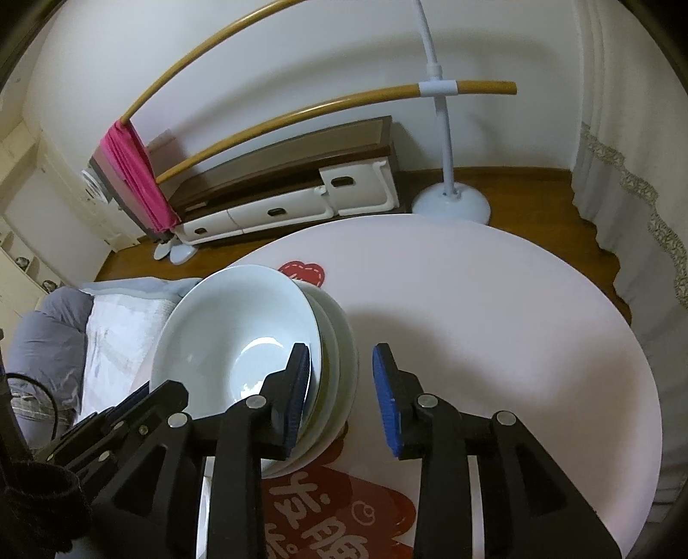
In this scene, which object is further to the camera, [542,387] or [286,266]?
[286,266]

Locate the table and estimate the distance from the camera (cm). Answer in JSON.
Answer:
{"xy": [494, 344], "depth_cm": 15.5}

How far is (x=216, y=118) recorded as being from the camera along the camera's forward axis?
1093 millimetres

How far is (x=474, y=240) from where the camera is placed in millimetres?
202

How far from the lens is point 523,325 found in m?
0.15

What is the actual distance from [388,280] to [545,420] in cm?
16.2

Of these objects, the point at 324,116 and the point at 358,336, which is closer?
the point at 358,336

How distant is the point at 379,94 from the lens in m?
0.68

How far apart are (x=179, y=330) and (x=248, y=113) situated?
130.6cm

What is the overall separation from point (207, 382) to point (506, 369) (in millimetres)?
209

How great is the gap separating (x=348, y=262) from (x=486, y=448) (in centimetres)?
19.4

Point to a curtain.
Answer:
[623,214]

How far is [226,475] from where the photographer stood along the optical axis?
46mm

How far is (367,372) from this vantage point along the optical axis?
180 mm

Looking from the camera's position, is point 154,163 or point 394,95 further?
point 154,163

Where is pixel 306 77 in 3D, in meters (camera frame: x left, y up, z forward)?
(0.140, 0.903, 0.892)

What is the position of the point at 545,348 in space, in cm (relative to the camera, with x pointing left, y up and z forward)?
(-14.2, -4.4, 13.7)

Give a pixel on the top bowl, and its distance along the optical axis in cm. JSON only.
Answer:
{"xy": [241, 331], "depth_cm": 17.8}

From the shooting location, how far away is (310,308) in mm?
120

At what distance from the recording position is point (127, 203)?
4.110ft
